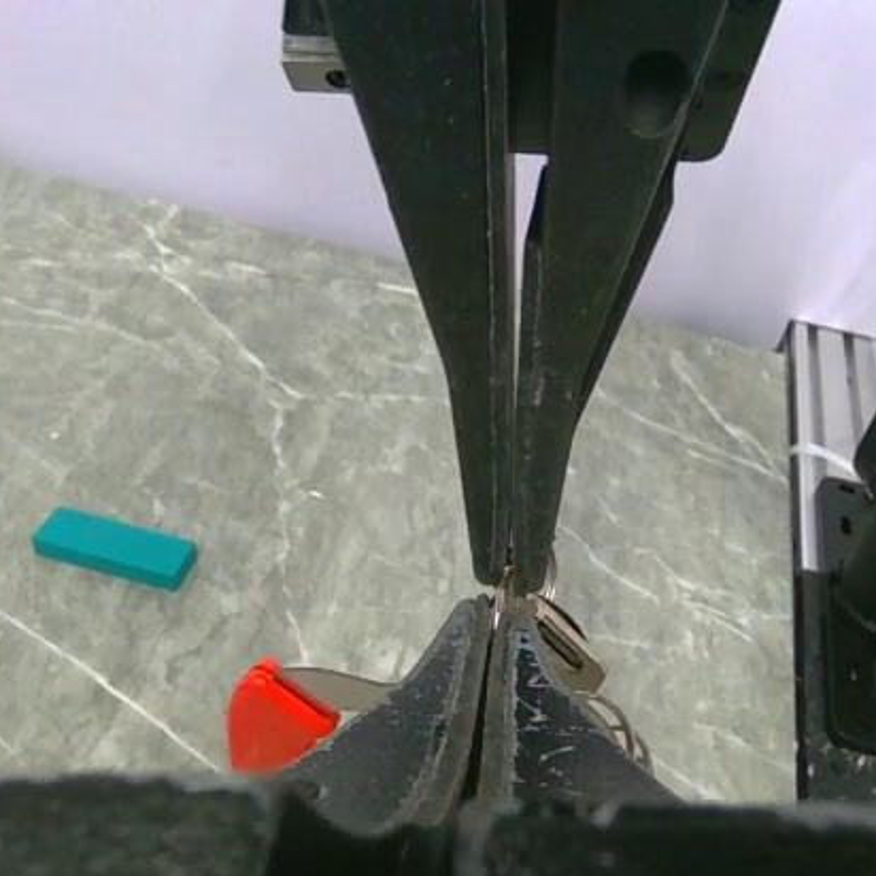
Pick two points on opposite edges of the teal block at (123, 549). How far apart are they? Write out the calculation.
Actual span ~ 7.9 cm
Edges: (39, 527), (189, 568)
Apparent span = sqrt((189 - 39)**2 + (568 - 527)**2) = 156 px
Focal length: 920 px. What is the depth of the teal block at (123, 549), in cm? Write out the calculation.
Depth = focal length * actual span / apparent span = 920 * 7.9 / 156 = 46.6 cm
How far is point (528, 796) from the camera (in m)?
0.077
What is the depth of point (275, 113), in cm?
68.7
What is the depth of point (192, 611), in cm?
45.6
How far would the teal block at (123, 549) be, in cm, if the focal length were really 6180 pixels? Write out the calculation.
Depth = focal length * actual span / apparent span = 6180 * 7.9 / 156 = 313.0 cm
